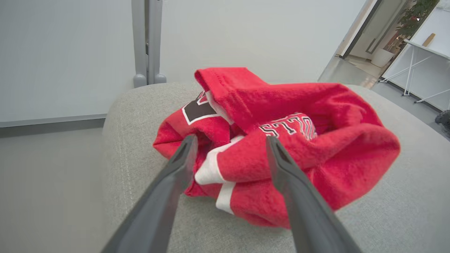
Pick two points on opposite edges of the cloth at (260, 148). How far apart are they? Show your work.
Physical size ≈ 21.1 cm
Edge pixels: (158, 131), (387, 169)
Size in pixels = √((387 − 158)² + (169 − 131)²) = 232 px
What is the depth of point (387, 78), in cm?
301.0
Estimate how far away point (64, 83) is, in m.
0.500
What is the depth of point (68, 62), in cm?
47.2
